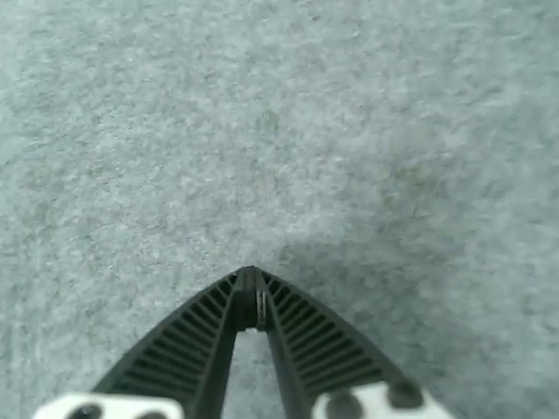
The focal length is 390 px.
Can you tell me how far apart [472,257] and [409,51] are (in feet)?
0.42

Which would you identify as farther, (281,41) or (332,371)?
(281,41)

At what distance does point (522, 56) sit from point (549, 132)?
50 millimetres

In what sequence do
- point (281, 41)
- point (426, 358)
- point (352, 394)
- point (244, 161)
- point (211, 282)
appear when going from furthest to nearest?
point (281, 41), point (244, 161), point (211, 282), point (426, 358), point (352, 394)

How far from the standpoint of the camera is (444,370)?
153 mm

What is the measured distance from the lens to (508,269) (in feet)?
0.55

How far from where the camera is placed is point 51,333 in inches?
7.06

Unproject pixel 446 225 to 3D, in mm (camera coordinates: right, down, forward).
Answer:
(76, 7, 178)

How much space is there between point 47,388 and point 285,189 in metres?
0.14

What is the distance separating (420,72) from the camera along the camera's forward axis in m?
0.22

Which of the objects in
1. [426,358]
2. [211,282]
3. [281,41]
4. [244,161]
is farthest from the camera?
[281,41]

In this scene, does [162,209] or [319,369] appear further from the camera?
[162,209]

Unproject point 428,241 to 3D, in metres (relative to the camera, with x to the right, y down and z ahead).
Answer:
(0.067, 0.014, 0.176)

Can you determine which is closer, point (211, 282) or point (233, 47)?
point (211, 282)

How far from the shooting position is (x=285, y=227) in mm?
189

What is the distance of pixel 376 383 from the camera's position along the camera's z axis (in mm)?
81

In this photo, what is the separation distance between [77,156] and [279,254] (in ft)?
0.43

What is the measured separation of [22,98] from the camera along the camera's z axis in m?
0.25

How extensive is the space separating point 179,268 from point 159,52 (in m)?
0.15

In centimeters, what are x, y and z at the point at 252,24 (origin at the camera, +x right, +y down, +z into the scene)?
(-1.6, -12.0, 25.5)

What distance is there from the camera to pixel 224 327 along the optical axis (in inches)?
4.10

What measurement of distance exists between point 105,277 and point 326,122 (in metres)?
0.14

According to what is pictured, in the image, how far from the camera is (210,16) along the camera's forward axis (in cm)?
26.4
